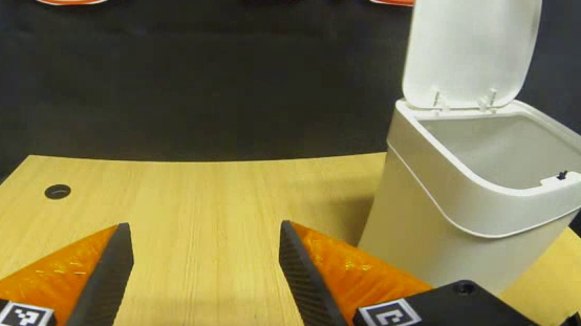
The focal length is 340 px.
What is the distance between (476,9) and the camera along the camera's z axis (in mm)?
299

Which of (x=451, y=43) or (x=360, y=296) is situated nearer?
(x=360, y=296)

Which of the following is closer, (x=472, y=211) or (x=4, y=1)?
(x=472, y=211)

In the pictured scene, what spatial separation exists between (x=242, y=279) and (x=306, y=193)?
26.4 cm

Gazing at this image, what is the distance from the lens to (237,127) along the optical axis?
632 mm

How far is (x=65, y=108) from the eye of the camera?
505 millimetres

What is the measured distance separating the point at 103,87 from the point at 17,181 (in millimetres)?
311

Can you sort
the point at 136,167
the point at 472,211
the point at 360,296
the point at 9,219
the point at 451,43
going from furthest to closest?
the point at 136,167 > the point at 9,219 > the point at 451,43 > the point at 472,211 > the point at 360,296

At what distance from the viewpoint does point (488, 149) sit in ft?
1.354

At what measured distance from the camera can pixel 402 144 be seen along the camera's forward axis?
1.122ft

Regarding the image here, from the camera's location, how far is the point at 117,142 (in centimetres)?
59.3

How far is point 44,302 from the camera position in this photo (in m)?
0.075

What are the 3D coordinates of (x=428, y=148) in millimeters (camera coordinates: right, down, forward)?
(123, -8, 282)

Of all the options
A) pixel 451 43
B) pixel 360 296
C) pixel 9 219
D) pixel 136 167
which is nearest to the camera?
pixel 360 296

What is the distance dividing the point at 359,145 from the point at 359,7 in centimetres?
33.7

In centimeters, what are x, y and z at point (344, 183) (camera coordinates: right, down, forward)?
(11.8, 5.4, 72.7)

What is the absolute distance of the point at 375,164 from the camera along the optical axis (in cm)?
79.3

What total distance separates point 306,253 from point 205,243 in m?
0.447

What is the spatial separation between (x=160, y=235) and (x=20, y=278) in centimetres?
47.9

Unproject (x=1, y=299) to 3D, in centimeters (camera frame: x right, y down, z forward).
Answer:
(-7.4, 5.2, 6.3)

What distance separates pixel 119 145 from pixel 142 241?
23.1 centimetres

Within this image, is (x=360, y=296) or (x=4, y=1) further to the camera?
(x=4, y=1)

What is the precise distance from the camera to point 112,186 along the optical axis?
59.8 centimetres
